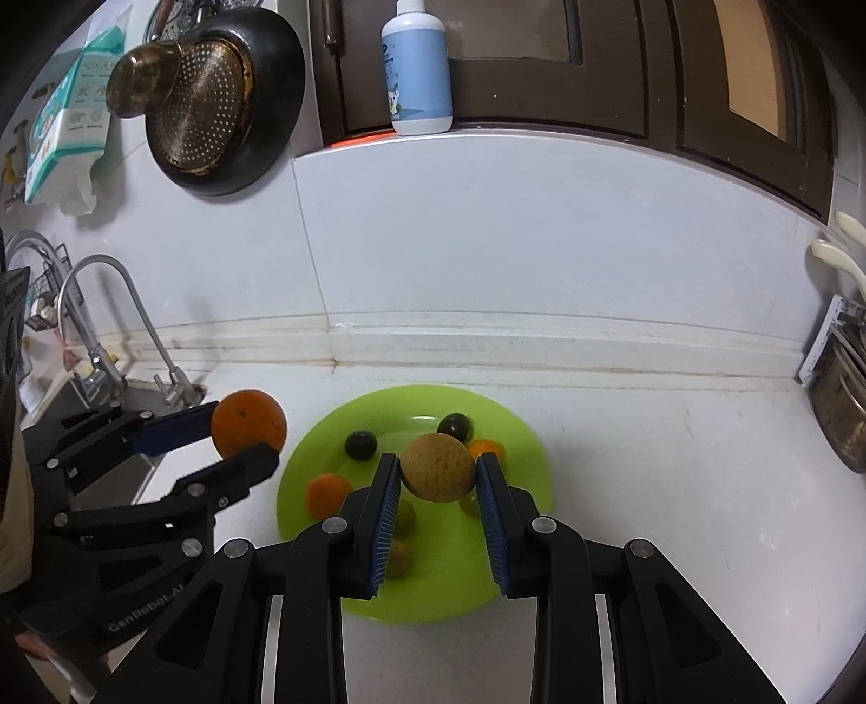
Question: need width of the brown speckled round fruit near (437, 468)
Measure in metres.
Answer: around 0.025 metres

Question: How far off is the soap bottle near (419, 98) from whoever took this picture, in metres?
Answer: around 0.219 metres

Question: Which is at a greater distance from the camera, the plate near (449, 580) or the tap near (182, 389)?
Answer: the tap

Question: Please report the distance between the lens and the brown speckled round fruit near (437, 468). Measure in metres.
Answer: around 0.104 metres

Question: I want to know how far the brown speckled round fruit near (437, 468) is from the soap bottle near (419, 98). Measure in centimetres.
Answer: around 29.3 centimetres

